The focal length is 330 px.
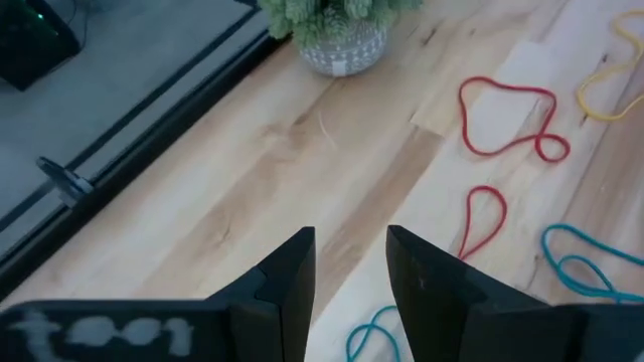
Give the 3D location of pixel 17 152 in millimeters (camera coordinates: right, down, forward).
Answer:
(-1592, -166, 1677)

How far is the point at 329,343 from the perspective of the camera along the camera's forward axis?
0.694 feet

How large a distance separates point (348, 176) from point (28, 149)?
2.102 meters

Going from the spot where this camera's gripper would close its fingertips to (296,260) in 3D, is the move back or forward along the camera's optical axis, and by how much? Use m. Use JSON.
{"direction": "back", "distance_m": 0.032}

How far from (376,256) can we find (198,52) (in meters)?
1.955

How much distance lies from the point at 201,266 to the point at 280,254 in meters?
0.200

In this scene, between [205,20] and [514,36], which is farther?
[205,20]

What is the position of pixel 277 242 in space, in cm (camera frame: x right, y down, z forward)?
(-3.7, 4.6, 25.5)

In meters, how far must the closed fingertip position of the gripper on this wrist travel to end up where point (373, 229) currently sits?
0.141

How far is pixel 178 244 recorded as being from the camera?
270mm

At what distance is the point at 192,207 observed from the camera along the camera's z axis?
0.940 feet

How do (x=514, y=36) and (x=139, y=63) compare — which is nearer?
(x=514, y=36)

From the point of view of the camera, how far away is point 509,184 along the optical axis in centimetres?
24.5

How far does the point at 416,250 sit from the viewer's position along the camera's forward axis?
0.278 feet

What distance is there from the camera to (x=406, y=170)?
0.878 feet

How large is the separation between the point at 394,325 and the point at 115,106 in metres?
1.985

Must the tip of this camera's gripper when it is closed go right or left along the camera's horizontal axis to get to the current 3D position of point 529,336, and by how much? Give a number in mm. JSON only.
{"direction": "right", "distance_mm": 18}

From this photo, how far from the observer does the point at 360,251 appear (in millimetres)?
239

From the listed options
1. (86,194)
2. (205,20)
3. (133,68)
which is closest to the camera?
(86,194)

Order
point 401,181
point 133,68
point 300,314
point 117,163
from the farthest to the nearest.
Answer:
point 133,68, point 117,163, point 401,181, point 300,314

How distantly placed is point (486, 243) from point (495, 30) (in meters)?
0.236

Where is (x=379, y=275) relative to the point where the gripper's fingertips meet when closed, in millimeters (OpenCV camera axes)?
(29, 45, 119)

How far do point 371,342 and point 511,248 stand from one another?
11.4 cm

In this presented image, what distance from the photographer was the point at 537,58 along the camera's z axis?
305mm

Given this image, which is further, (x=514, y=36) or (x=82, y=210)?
(x=514, y=36)

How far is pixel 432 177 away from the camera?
0.260m

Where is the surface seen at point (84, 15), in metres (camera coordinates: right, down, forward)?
(-1.684, -1.185, 2.262)
